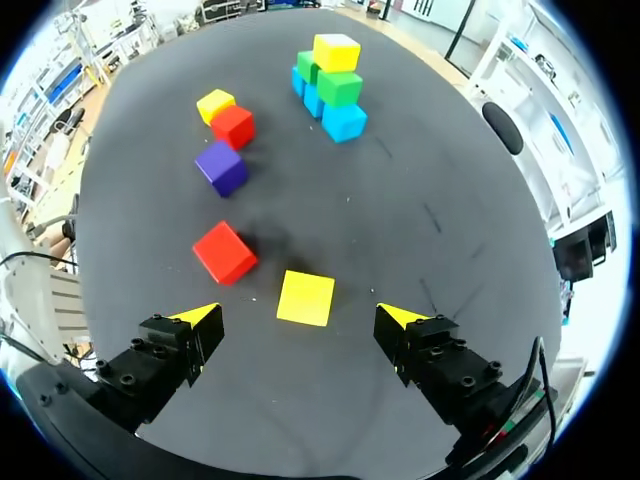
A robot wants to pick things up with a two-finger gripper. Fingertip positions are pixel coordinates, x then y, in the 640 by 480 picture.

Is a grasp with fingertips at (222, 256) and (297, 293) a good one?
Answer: No

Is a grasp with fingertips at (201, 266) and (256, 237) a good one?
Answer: Yes

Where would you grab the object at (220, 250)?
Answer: [[206, 279], [256, 234]]

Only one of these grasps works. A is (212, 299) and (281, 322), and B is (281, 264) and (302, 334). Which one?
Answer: B

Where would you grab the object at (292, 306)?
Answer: [[267, 290], [340, 304]]

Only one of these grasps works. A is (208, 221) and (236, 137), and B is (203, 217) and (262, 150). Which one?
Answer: B

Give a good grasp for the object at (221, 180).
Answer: [[200, 194], [247, 156]]

